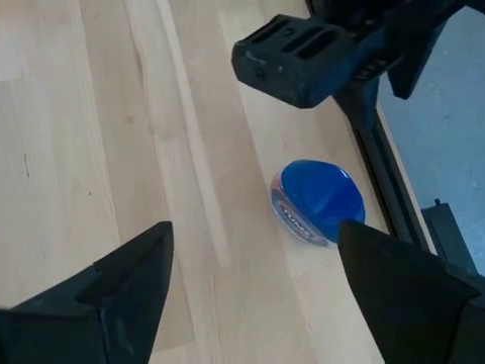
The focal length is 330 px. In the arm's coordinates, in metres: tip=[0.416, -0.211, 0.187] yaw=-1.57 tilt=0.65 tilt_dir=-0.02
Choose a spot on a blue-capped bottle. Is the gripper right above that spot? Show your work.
Blue-capped bottle: at (316, 203)
Spot straight below the gripper: (239, 261)
Gap right in the image ≈ 0.047 m
Gap up in the image ≈ 0.032 m
Image right, in the arm's axes = (cos(yaw), sin(yaw)) = (cos(-1.57), sin(-1.57)) = (0.001, -1.000)
Image up, in the arm's axes = (-sin(yaw), cos(yaw)) = (1.000, 0.001)
Move = gap right × image right + gap up × image up = 0.047 × (0.001, -1.000) + 0.032 × (1.000, 0.001) = (0.032, -0.047) m
Goal = tip + move = (0.416, -0.211) + (0.032, -0.047) = (0.448, -0.258) m
Distance to move = √(0.032² + (-0.047)²) = 0.057 m
Lined up (within 0.02 m)? 0.057 ≥ 0.02, so no
